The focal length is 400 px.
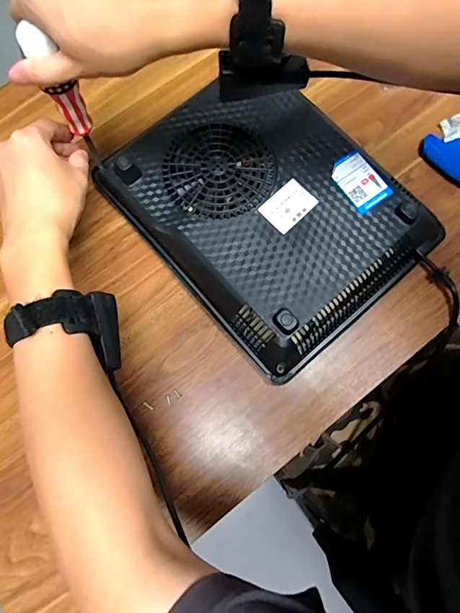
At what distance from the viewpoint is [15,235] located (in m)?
0.310

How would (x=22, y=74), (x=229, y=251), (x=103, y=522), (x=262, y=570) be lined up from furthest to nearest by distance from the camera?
(x=262, y=570), (x=229, y=251), (x=22, y=74), (x=103, y=522)

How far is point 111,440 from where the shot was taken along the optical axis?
0.267 meters

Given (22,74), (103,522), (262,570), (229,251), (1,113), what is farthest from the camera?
(262,570)

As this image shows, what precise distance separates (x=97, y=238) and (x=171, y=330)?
0.478 feet

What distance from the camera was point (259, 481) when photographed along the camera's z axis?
43.0 cm

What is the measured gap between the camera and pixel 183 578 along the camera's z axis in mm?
227

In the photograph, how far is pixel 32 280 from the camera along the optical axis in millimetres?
292

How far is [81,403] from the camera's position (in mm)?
264

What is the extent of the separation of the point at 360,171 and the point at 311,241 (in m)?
0.100

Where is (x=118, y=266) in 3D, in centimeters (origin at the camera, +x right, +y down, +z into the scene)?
(-13.2, -4.7, 47.8)

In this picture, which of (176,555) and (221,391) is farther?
(221,391)

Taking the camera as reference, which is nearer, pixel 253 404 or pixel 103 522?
pixel 103 522

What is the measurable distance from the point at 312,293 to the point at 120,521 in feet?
0.894

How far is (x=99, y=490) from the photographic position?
0.794 feet

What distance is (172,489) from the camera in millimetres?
423

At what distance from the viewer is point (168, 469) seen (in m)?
0.428

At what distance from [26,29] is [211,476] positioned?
0.428 m

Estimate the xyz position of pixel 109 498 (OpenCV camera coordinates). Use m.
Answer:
(-0.072, 0.115, 0.241)

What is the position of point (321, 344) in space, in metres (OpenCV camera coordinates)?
(0.101, 0.042, 0.447)

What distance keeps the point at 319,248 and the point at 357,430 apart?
0.886ft

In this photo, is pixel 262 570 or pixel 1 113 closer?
pixel 1 113

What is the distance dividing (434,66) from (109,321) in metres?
0.301
